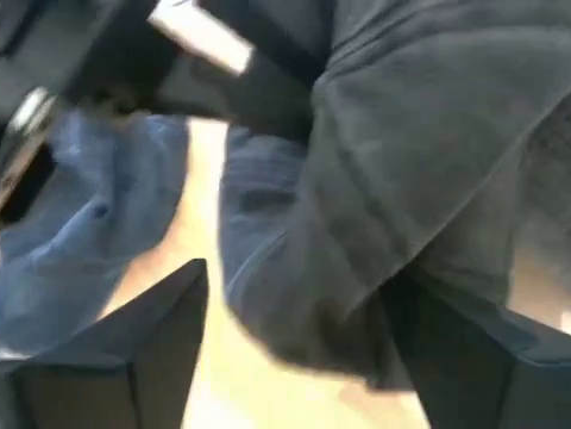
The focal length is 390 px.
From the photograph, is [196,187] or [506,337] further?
[196,187]

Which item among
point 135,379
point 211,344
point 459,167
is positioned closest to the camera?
point 135,379

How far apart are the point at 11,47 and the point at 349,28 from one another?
0.079 metres

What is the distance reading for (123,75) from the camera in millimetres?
91

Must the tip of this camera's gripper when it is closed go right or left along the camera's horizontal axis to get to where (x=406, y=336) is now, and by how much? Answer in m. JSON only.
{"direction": "right", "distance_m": 0.024}

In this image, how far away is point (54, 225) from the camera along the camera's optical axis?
302 millimetres

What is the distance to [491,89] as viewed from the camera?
3.29 inches

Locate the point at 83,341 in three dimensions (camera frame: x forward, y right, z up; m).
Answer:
(0.060, -0.032, -0.020)

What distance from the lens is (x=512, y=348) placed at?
6.3cm

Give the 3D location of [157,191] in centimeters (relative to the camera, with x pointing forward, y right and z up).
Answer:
(30.8, -10.3, 1.9)

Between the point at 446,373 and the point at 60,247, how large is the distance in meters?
0.292

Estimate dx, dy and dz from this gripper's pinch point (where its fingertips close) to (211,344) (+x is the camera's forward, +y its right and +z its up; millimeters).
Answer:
(186, -62, -81)

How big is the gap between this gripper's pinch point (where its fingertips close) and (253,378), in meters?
0.197

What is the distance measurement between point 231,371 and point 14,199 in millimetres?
207

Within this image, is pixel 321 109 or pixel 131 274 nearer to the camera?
pixel 321 109

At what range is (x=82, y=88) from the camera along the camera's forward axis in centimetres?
8.8

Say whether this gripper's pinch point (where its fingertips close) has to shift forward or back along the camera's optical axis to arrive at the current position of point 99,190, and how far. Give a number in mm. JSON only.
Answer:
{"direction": "forward", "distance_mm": 181}

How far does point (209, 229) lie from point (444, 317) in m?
0.251

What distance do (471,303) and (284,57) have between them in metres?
0.078

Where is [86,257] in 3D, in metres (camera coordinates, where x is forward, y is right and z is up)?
(0.292, -0.154, -0.034)

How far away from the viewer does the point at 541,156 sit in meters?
0.143

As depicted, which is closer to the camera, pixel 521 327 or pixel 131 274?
pixel 521 327

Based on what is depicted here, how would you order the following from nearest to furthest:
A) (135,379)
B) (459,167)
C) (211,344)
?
(135,379)
(459,167)
(211,344)

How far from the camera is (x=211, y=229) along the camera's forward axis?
311 mm

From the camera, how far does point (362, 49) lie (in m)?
0.090

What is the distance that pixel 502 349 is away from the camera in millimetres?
64

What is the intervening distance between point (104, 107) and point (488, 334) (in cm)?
10.1
